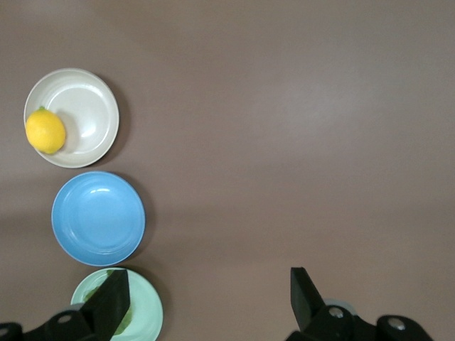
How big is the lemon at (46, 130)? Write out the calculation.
Actual span ≈ 6.6 cm
Edges: (31, 145), (59, 118)
Span in the image = √((59 − 31)² + (145 − 118)²) = 39 px
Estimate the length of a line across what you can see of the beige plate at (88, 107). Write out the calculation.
Actual span ≈ 17.7 cm
Edges: (51, 71), (93, 163)
Span in the image = √((93 − 51)² + (163 − 71)²) = 101 px
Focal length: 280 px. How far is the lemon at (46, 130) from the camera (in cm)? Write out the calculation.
Depth = focal length × actual span ÷ span in the image = 280 × 6.6 ÷ 39 = 47.4 cm
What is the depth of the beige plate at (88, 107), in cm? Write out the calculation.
Depth = focal length × actual span ÷ span in the image = 280 × 17.7 ÷ 101 = 49.1 cm
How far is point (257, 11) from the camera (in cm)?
47.5
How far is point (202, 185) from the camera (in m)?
0.51
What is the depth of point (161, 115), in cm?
50.0
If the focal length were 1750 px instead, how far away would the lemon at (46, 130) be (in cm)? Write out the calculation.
Depth = focal length × actual span ÷ span in the image = 1750 × 6.6 ÷ 39 = 296.2 cm
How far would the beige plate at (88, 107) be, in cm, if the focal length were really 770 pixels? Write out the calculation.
Depth = focal length × actual span ÷ span in the image = 770 × 17.7 ÷ 101 = 134.9 cm
